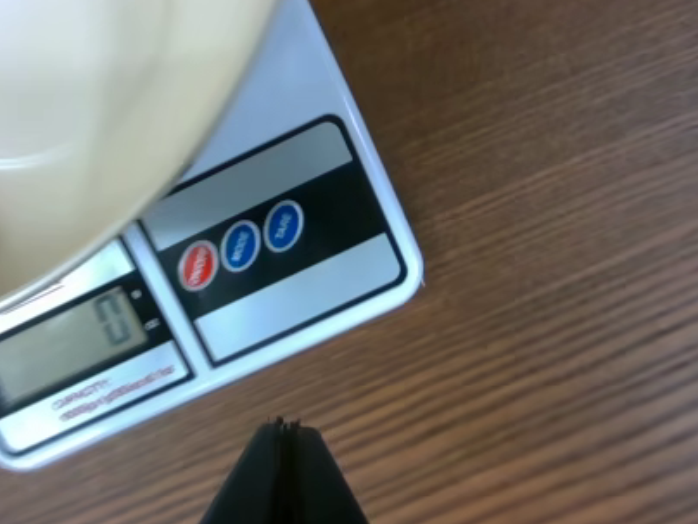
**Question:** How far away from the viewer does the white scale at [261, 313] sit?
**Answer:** 17.0 centimetres

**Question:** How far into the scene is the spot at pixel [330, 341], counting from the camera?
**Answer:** 18.8 centimetres

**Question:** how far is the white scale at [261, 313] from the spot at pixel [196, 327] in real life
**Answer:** 2.1 centimetres

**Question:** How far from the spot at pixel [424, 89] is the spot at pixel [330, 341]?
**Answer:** 8.8 centimetres

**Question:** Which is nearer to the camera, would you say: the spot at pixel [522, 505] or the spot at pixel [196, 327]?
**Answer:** the spot at pixel [196, 327]

